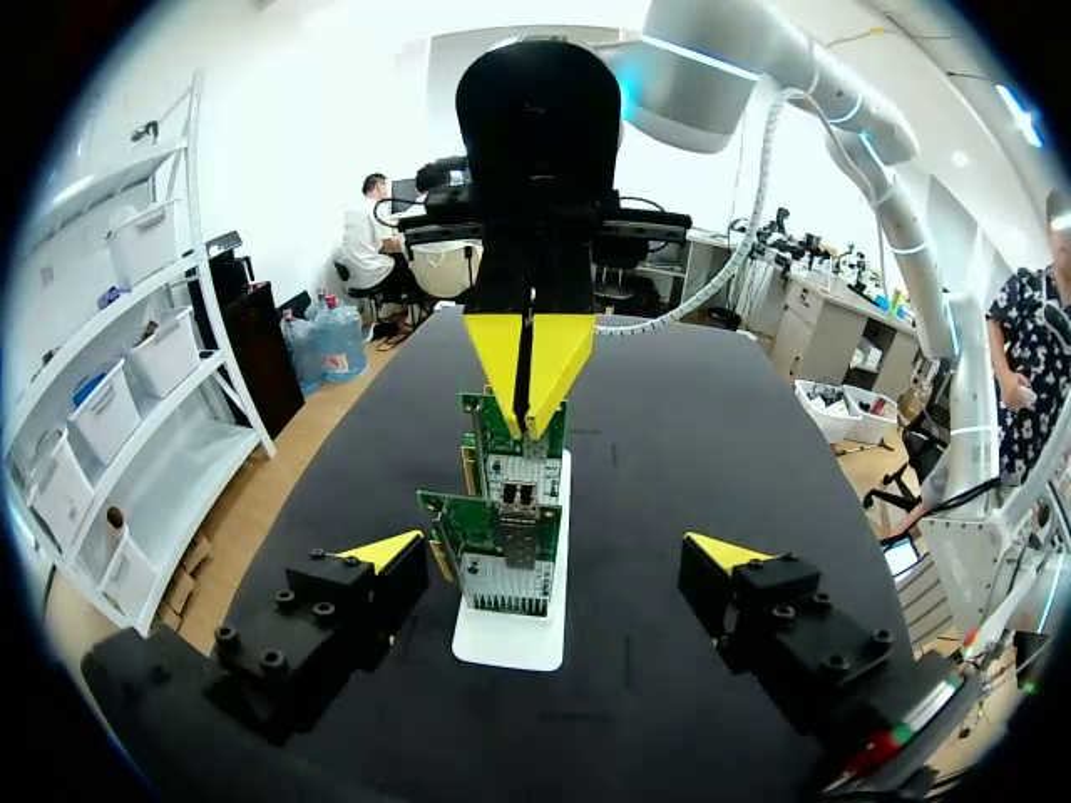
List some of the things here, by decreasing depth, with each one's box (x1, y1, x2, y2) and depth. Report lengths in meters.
1. black office chair: [335, 261, 427, 328], 2.168 m
2. blue water jug: [313, 294, 366, 381], 1.635 m
3. blue water jug: [283, 309, 325, 395], 1.515 m
4. white storage bin: [795, 380, 862, 443], 1.468 m
5. green circuit board: [460, 393, 567, 458], 0.222 m
6. green circuit board: [417, 490, 561, 564], 0.155 m

